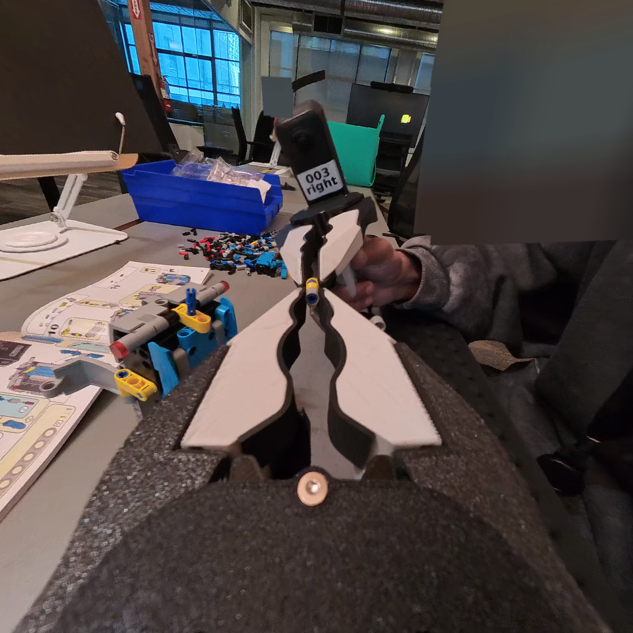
Guess how far the surface at <91, 123> is from the lens. I need it in inches. -> Roughly 15.8 inches.
Is the surface at <376, 372> farther from the camera than the surface at <332, 318>, or is it the other way around? -> The surface at <332, 318>, I'd say.
How much distance separates the camera from the surface at <18, 355> (inches)? -> Around 9.0 inches.
